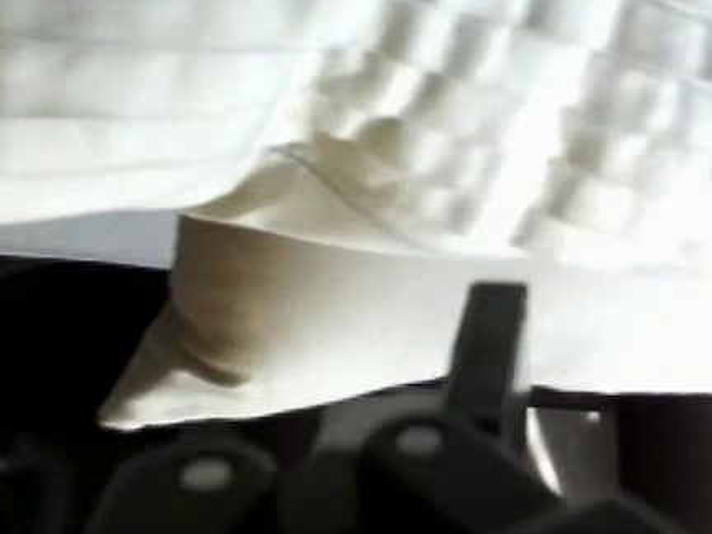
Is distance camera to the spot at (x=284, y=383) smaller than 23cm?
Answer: No.
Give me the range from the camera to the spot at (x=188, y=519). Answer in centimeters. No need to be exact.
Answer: 11
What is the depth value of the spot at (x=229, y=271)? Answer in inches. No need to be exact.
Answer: 13
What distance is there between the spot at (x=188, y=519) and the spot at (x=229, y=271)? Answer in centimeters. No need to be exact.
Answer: 24
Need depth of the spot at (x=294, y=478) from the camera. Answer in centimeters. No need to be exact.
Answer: 12
